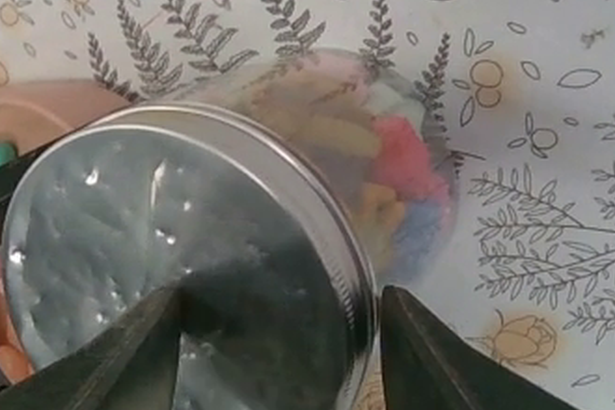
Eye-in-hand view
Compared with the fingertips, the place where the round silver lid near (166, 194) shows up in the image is higher.
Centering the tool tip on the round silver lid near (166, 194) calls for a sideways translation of 2 centimeters to the left.
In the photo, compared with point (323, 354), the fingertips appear higher.
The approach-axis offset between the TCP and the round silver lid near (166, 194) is 1 centimeter.
